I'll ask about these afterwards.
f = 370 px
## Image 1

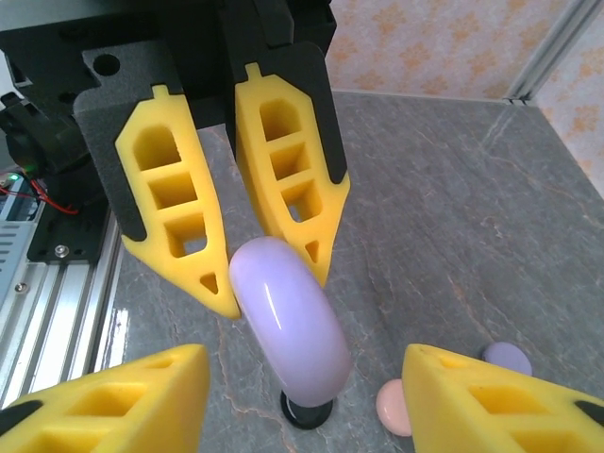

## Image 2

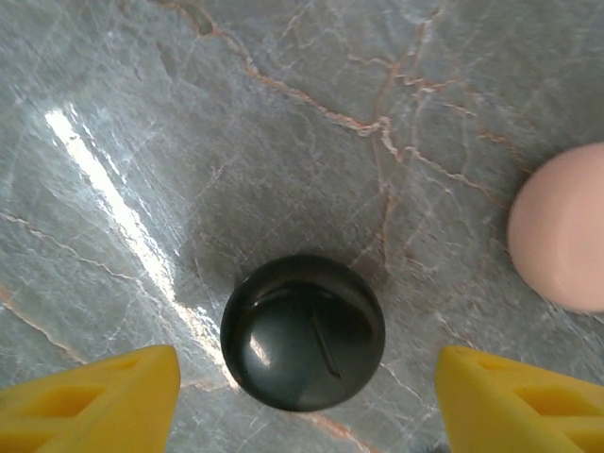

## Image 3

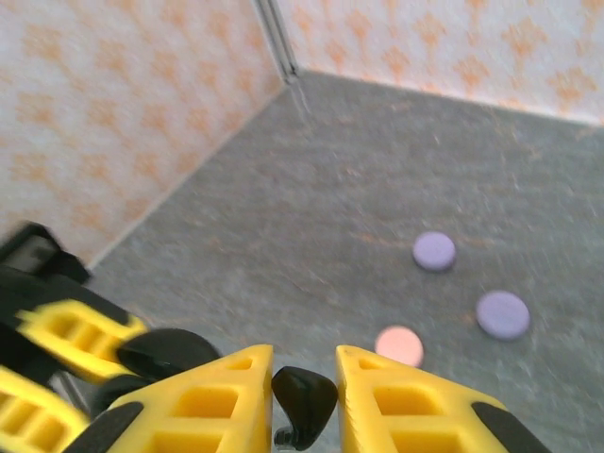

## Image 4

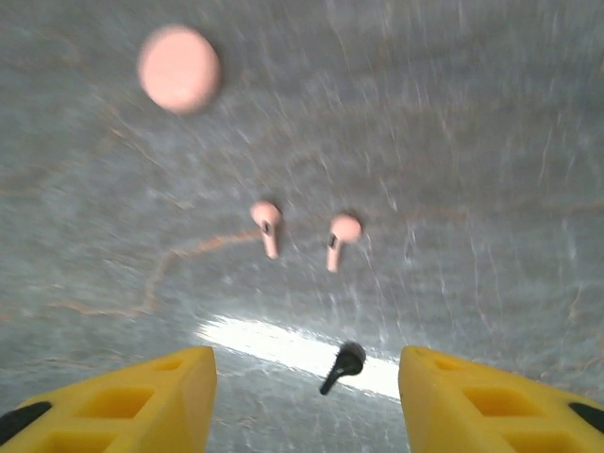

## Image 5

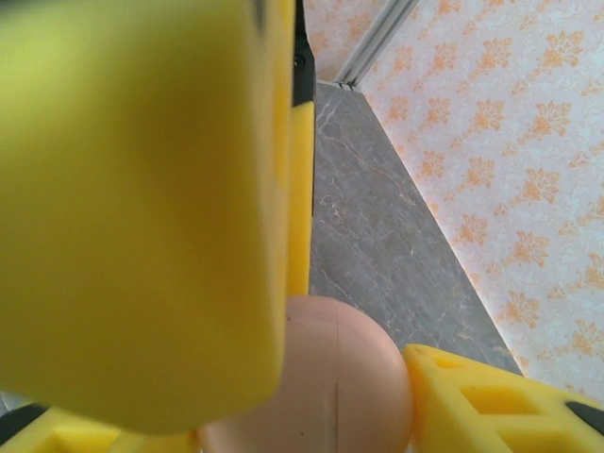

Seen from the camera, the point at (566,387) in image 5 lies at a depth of 51.6 cm.
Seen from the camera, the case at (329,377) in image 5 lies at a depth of 7.3 cm.
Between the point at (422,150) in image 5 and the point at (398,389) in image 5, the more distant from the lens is the point at (422,150) in image 5.
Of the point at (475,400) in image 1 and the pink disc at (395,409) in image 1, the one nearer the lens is the point at (475,400) in image 1.
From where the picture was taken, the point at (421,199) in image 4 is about 19.9 cm away.
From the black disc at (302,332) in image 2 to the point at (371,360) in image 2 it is 2.3 cm.
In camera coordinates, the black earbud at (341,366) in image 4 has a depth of 20.7 cm.
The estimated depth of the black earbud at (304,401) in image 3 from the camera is 9.0 cm.
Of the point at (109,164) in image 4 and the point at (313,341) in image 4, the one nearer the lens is the point at (313,341) in image 4.
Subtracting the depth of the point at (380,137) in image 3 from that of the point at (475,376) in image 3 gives -25.3 cm.
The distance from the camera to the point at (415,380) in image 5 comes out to 8.0 cm.
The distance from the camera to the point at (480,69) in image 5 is 60.3 cm.
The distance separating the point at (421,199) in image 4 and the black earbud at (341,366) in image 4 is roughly 10.3 cm.
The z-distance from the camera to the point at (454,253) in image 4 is 19.6 cm.
